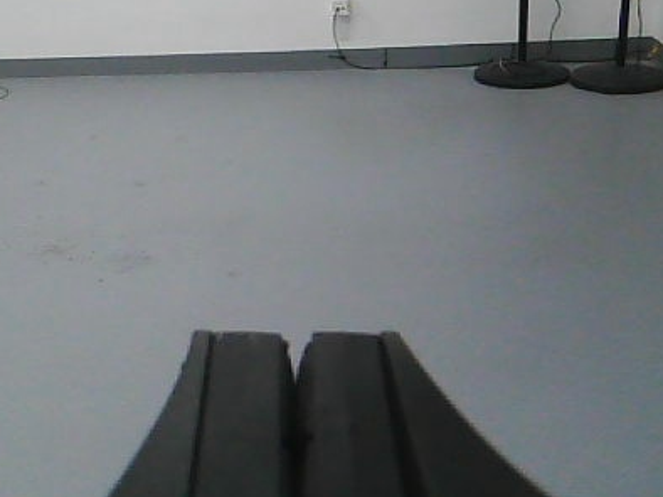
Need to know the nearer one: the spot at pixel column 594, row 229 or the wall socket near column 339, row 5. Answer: the spot at pixel column 594, row 229
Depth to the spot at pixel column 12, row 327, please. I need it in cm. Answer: 191.5 cm
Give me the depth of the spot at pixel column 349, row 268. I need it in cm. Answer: 209.0 cm
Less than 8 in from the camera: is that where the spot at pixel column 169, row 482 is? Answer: yes
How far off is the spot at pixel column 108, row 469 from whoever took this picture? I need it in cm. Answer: 148.0 cm
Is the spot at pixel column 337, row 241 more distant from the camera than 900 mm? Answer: yes
